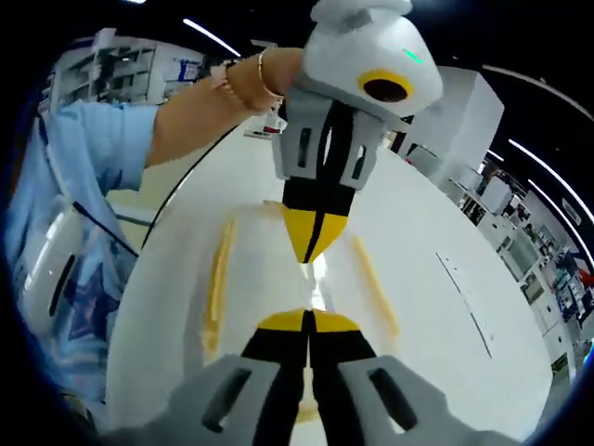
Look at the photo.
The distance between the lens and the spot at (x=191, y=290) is 17.9 cm.
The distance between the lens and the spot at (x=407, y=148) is 299.8 cm.
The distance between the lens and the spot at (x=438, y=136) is 228.3 cm.
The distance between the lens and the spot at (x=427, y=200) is 70.5 cm.
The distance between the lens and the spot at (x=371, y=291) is 26.0 cm.
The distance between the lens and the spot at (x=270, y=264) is 24.6 cm.
